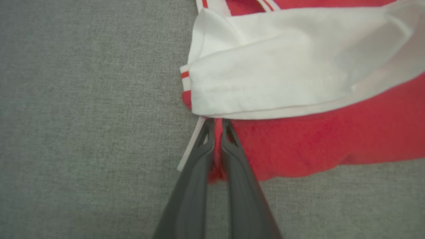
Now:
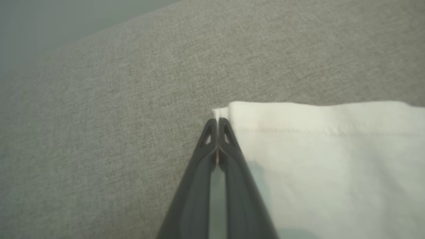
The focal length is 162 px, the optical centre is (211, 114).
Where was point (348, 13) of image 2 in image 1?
out of view
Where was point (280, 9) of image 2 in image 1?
out of view
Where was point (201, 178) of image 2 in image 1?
on the gripper
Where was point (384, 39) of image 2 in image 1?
out of view
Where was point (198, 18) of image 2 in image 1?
out of view
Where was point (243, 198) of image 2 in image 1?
on the gripper
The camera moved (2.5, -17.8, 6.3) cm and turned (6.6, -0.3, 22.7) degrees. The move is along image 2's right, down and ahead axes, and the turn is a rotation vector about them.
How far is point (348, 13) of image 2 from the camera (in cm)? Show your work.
Match in image 1: out of view, so can't triangulate
Depth by eye ≈ 12.0 cm
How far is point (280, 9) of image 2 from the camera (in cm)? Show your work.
Match in image 1: out of view, so can't triangulate
Depth by eye ≈ 13.1 cm
